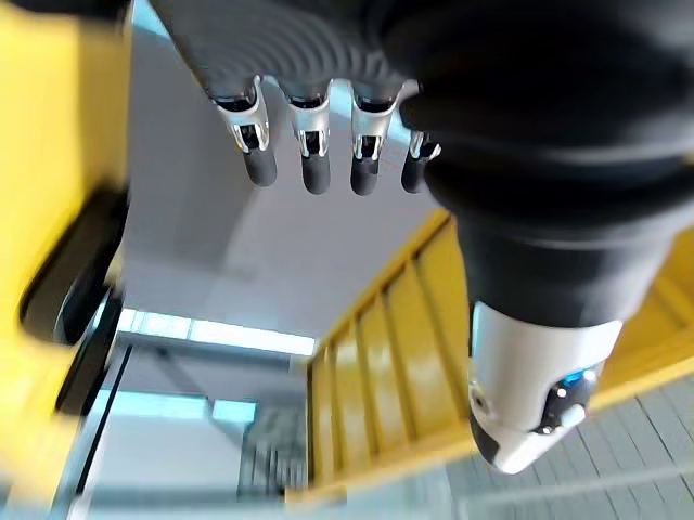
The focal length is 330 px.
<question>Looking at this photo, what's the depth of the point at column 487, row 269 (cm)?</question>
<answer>6.9</answer>
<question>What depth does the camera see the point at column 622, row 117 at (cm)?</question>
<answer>4.2</answer>
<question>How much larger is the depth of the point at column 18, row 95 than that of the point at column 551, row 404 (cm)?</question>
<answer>14.6</answer>
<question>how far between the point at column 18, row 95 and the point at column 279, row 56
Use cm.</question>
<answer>25.8</answer>
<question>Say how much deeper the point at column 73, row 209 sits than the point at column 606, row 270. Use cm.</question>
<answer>30.4</answer>
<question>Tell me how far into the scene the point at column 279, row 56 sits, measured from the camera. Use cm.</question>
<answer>8.0</answer>
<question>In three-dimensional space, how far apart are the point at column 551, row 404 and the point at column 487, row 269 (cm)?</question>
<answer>3.3</answer>
